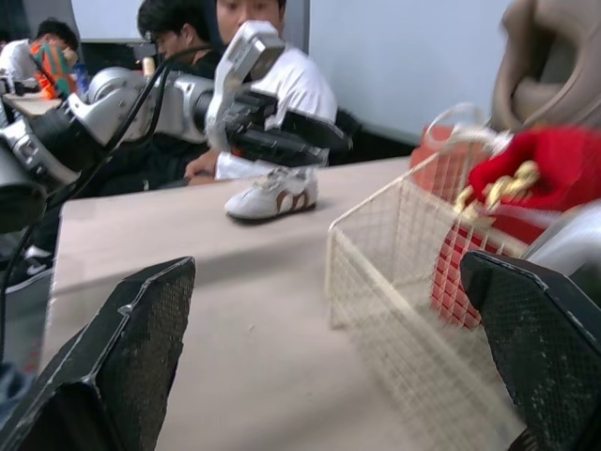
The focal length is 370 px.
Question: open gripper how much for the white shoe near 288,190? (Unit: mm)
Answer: about 64 millimeters

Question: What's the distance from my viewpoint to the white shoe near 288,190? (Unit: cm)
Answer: about 56.7 centimeters

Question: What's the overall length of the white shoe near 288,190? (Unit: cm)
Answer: about 14.6 centimeters

